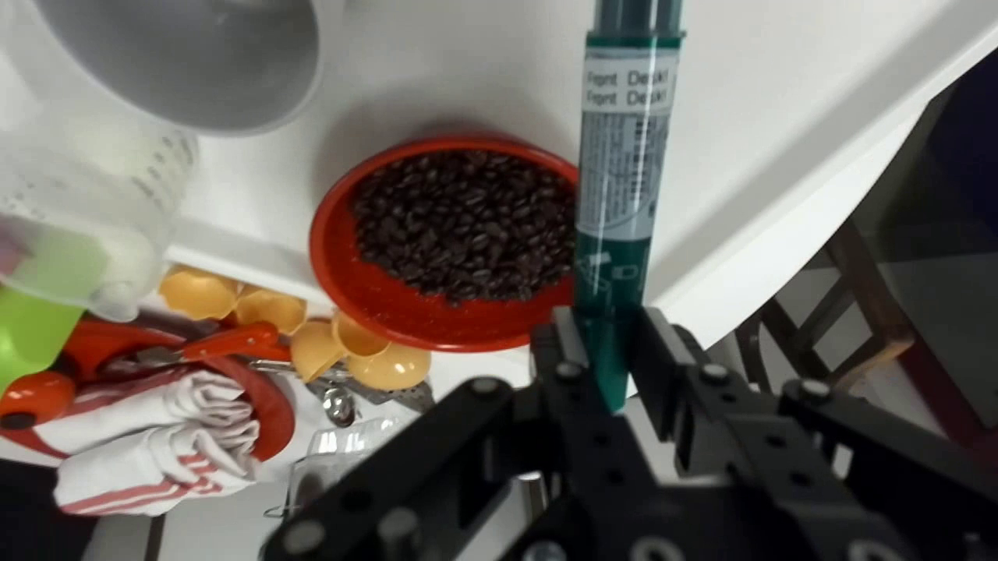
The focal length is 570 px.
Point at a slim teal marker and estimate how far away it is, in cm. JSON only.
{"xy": [635, 37], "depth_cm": 12.2}
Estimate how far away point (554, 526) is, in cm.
8.8
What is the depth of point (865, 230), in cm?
142.8
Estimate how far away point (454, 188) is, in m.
0.304
